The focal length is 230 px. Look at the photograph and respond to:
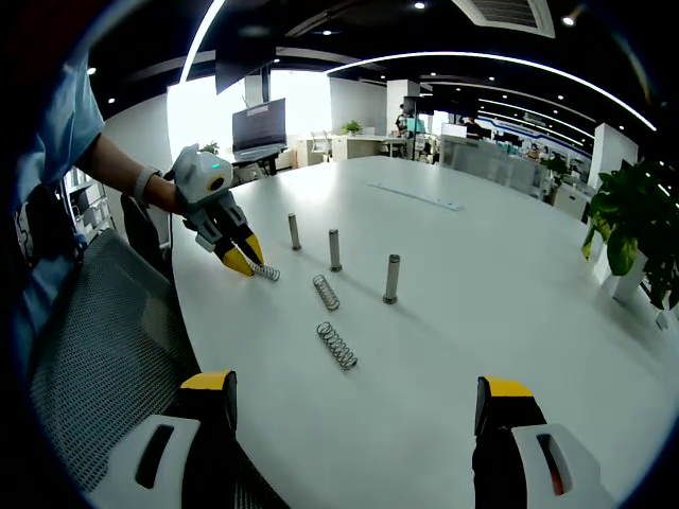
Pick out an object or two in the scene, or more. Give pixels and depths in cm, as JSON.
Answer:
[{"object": "springs", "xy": [336, 346], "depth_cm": 19.6}]

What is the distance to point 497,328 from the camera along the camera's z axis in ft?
0.688

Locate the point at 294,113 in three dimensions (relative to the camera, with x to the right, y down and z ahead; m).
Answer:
(-1.011, -2.836, 3.317)

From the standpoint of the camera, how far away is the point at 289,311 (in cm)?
24.4

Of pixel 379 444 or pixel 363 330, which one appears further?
pixel 363 330

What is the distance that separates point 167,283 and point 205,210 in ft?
0.503

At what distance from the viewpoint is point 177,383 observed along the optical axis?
0.163 metres

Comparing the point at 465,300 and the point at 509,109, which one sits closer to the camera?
the point at 465,300

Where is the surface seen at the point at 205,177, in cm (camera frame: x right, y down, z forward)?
(-17.4, -11.0, 21.5)

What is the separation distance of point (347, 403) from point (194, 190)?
286 mm

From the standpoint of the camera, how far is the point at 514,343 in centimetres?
19.0

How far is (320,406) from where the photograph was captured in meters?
0.156

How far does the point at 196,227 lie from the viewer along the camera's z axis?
0.248m

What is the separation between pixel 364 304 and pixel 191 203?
0.833 ft

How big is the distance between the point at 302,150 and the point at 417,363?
14.044 feet

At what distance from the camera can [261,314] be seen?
23.8cm

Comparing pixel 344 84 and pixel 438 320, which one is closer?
pixel 438 320

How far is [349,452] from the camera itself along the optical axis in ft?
0.407
